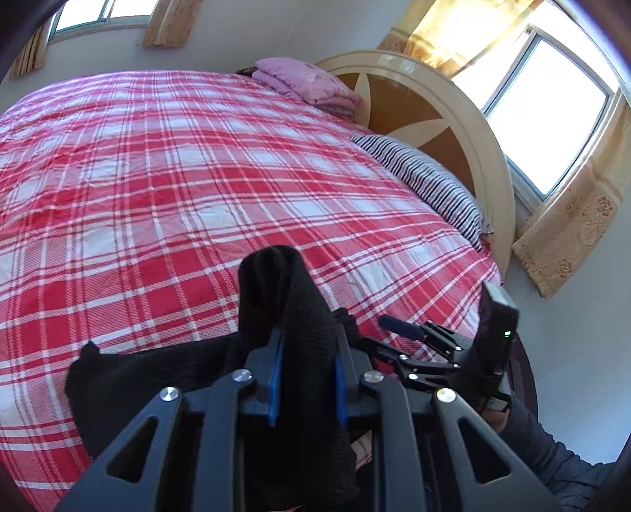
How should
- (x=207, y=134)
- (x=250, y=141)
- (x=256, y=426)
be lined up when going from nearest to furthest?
(x=256, y=426), (x=207, y=134), (x=250, y=141)

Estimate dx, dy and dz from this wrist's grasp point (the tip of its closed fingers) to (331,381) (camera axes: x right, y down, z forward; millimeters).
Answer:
(10, 14, -34)

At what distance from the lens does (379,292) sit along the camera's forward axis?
325 mm

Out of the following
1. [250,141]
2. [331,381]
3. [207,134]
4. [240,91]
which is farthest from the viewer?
[240,91]

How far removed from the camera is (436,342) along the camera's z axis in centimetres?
24.2

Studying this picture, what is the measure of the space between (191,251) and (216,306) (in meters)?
0.076

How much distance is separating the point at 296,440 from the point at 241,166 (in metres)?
0.431

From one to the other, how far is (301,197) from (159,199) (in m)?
0.244

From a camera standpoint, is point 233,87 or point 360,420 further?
point 233,87

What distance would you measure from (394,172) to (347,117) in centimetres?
62.6

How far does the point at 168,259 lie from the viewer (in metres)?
0.234

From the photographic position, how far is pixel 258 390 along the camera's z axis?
7.2 cm

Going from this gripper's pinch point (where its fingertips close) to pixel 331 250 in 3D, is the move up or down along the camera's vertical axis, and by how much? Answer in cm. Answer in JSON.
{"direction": "up", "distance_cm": 6.1}

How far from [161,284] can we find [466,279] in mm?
528

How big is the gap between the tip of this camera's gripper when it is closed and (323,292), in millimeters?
166

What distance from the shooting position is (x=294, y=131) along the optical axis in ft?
2.102

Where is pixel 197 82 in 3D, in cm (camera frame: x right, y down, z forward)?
(-46.7, -78.7, 70.8)

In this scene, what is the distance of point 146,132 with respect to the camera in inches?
13.99

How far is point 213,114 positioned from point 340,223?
0.470m

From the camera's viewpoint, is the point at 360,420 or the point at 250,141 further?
the point at 250,141

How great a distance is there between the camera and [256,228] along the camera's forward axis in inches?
12.67

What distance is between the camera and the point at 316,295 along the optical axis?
0.116 m

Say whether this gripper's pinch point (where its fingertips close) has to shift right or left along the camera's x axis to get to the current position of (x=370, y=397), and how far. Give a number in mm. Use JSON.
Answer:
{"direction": "right", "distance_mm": 21}

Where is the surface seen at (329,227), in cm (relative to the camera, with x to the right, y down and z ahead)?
(3.4, -6.8, 38.9)

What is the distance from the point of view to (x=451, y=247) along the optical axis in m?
0.516

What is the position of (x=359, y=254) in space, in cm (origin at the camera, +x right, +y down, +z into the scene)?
(7.6, -2.1, 35.6)

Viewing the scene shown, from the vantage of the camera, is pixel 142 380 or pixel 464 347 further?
pixel 464 347
